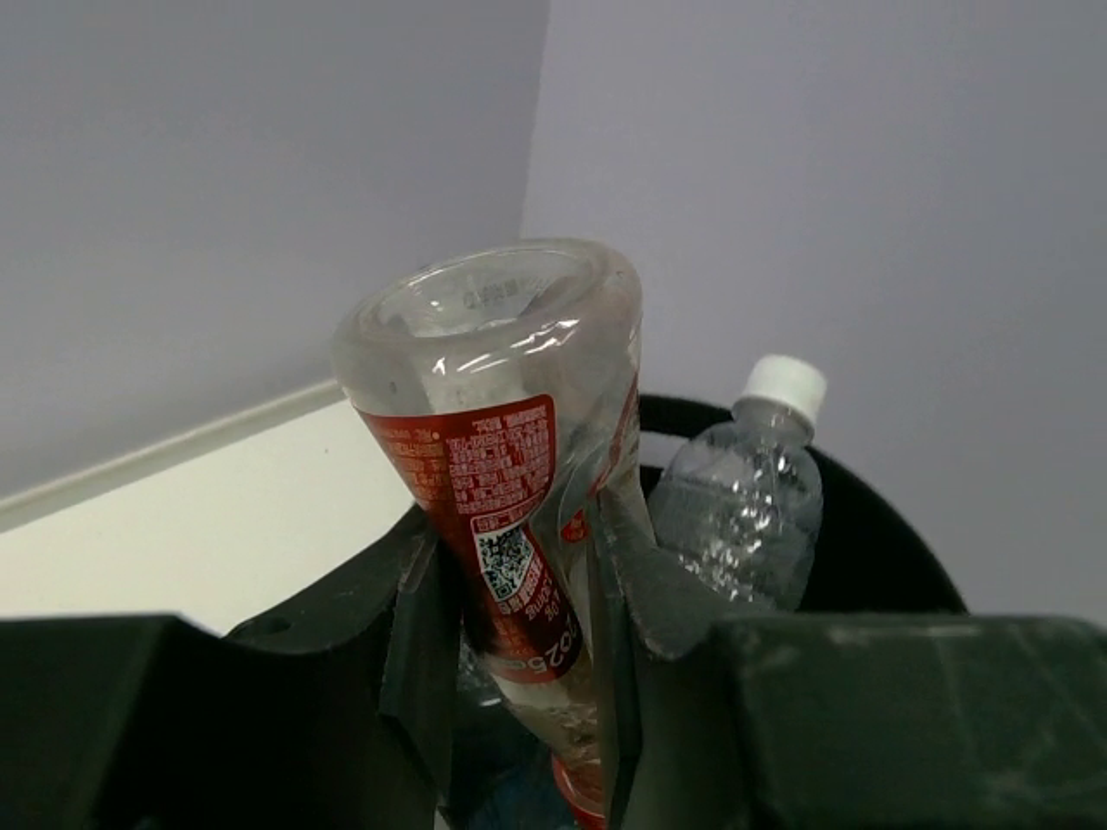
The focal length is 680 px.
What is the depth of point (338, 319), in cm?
58.9
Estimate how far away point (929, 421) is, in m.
0.409
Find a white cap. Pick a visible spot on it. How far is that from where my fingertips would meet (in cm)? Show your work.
Where the fingertips would meet: pixel (531, 498), depth ≈ 14.9 cm
White cap: pixel (787, 384), depth ≈ 23.4 cm
Forward = object depth - fingertip depth = 23.4 - 14.9 = 8.5 cm
Right of the fingertips ≈ 8.5 cm
Down from the fingertips ≈ -3.0 cm
Total distance = sqrt(forward^2 + right^2 + down^2) = sqrt(8.5^2 + 8.5^2 + (-3.0)^2) = 12.4 cm
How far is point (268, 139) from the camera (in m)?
0.455
